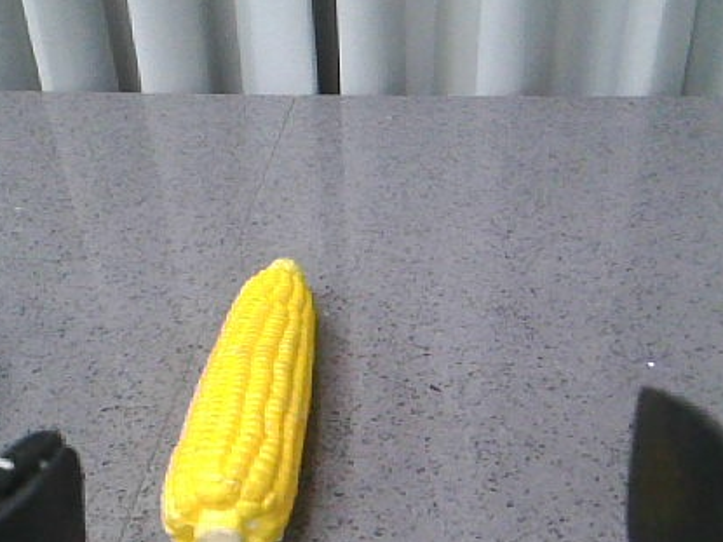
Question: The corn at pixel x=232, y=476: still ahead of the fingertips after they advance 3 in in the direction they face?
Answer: yes

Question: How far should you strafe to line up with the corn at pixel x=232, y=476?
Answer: Best guess: 44 mm left.

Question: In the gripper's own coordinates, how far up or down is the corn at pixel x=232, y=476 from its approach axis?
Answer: You'd move 111 mm down.

